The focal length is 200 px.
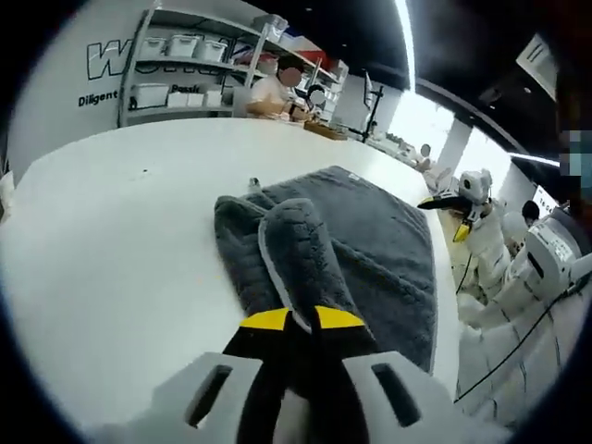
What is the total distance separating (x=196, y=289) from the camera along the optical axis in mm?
150

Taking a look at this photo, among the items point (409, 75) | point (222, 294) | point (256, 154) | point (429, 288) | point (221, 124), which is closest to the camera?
point (222, 294)

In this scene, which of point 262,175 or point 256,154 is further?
point 256,154

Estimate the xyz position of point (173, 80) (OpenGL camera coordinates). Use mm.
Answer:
(-1600, 1801, -1587)

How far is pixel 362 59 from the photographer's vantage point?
11.810 feet

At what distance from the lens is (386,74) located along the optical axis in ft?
12.839

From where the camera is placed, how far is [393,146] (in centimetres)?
317.0

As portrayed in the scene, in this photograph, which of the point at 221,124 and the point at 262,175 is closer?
the point at 262,175

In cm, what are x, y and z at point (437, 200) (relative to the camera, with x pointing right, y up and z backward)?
(34.9, 5.7, -41.0)

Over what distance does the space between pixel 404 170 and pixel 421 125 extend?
478.8 centimetres

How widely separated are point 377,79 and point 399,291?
6185 millimetres

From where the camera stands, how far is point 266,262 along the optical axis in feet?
0.573

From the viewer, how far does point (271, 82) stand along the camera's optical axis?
1251mm

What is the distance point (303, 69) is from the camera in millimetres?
1273

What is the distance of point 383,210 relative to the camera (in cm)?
42.2

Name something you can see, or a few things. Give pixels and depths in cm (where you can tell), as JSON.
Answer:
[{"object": "white table", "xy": [111, 240]}, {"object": "person", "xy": [273, 92], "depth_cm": 127.7}, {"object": "grey towel", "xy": [378, 240], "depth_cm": 30.4}]

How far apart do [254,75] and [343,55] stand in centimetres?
329.2

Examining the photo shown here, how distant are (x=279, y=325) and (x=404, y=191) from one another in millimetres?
742
